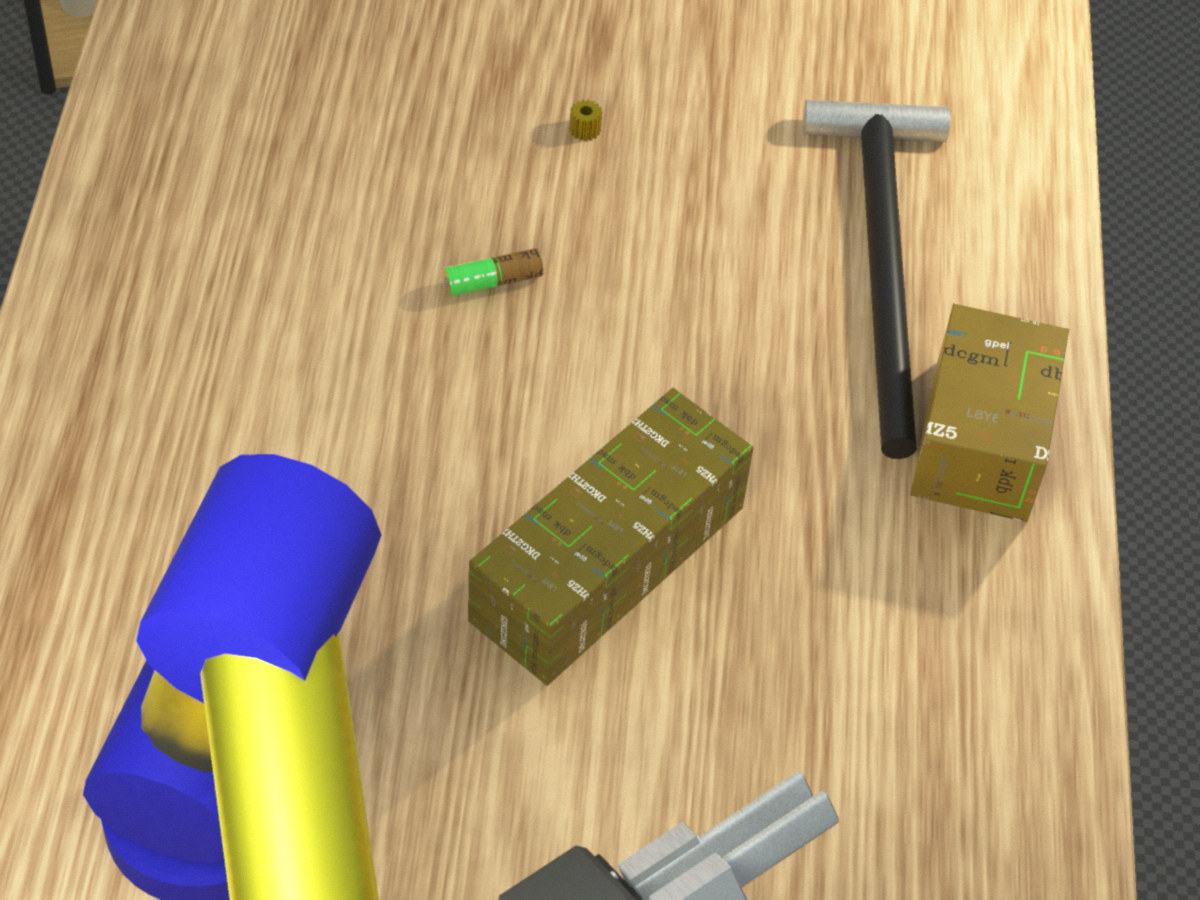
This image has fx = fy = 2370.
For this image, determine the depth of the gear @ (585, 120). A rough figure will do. ~1.8 meters.
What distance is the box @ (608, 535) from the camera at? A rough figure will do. ~1.5 meters.
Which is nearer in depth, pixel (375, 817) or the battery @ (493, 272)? Pixel (375, 817).
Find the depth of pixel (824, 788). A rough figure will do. ~1.5 meters.
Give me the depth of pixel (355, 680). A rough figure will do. ~1.5 meters.
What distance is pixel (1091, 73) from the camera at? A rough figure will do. ~1.9 meters.
